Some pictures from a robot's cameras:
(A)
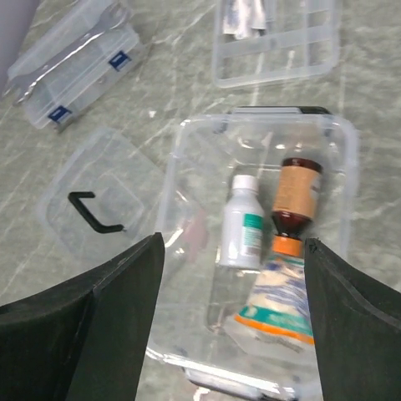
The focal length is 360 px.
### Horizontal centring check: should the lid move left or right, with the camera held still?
right

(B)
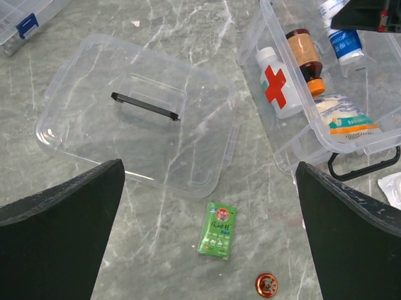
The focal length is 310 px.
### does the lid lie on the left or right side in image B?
left

